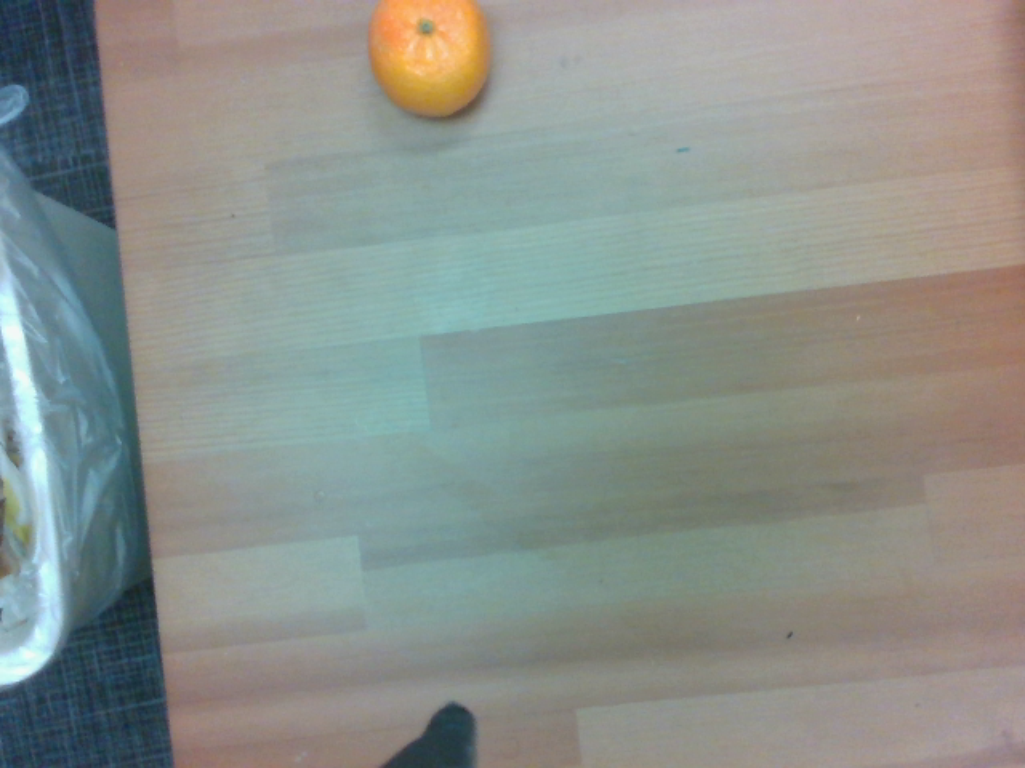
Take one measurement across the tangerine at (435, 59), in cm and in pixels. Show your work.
Actual span ≈ 4.8 cm
Edge pixels: (370, 59), (489, 59)
Span in pixels = 489 − 370 = 119 px
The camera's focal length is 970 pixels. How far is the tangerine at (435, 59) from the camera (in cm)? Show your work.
Distance = focal length × actual span / span in pixels = 970 × 4.8 / 119 = 39.1 cm
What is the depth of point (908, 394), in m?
0.42
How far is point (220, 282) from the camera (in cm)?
42.3
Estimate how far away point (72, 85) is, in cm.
110.7
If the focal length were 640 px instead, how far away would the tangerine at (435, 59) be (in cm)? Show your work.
Distance = focal length × actual span / span in pixels = 640 × 4.8 / 119 = 25.8 cm
